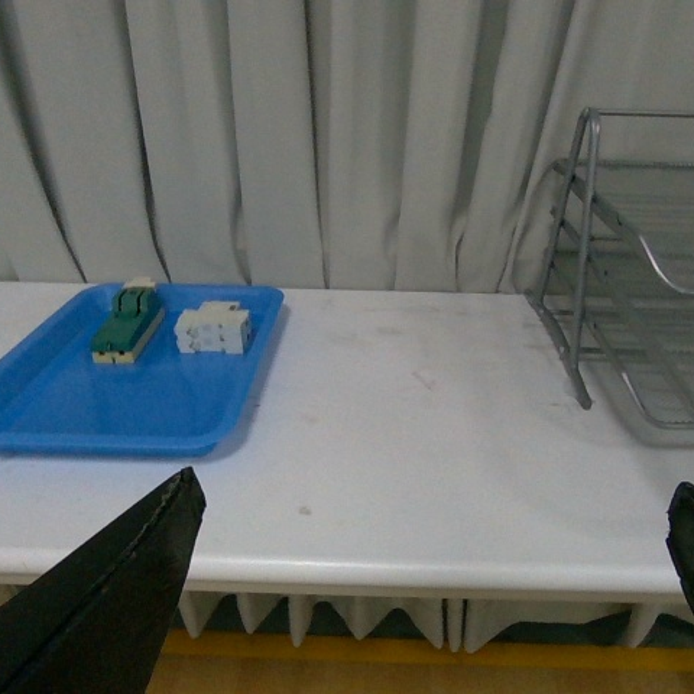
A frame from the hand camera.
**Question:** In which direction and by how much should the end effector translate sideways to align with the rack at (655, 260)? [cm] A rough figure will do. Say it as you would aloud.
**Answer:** right: twenty-one centimetres

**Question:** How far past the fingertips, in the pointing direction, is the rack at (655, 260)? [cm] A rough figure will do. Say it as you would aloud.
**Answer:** thirty-four centimetres

